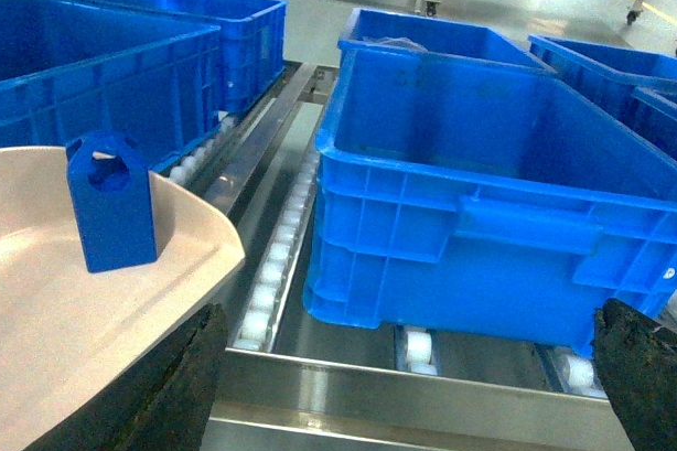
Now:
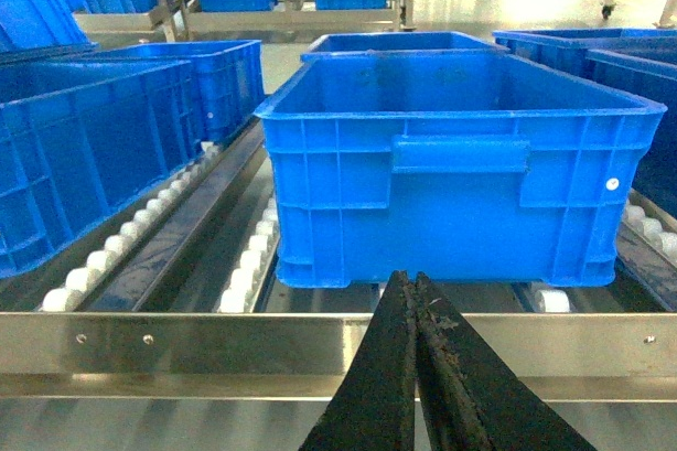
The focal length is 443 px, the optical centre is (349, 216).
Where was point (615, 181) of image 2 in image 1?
[672, 271]
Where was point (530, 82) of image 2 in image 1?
[579, 120]
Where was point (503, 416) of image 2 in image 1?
on the gripper
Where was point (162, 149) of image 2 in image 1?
[180, 123]
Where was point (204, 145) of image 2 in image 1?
[220, 115]
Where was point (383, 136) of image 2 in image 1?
[450, 193]
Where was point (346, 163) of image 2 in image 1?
[405, 214]
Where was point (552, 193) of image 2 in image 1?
[606, 273]
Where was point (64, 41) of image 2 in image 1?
out of view
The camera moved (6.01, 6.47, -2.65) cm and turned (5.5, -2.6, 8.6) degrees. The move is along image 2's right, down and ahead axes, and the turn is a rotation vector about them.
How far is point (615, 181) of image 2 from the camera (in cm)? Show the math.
In image 1: (672, 271)
Lens distortion: small
With the camera's turn undone = (672, 271) rotated by (-5.5, 2.6, -8.6) degrees = (716, 264)
Parallax in x = 716 − 615 = 101 px
Pixels from centre = 716 − 349 = 367 px
Depth = (focal length × move right − pixels from centre × move ahead) / parallax = (443 × 6.01 − 367 × (-2.65)) / 101 = (2662.43 − (-972.55)) / 101 = 3634.98 / 101 = 36.0 cm
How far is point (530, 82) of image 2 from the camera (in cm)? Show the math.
In image 1: (579, 120)
Lens distortion: small
With the camera's turn undone = (579, 120) rotated by (-5.5, 2.6, -8.6) degrees = (586, 127)
Parallax in x = 586 − 530 = 56 px
Pixels from centre = 586 − 349 = 237 px
Depth = (focal length × move right − pixels from centre × move ahead) / parallax = (443 × 6.01 − 237 × (-2.65)) / 56 = (2662.43 − (-628.05)) / 56 = 3290.48 / 56 = 58.8 cm
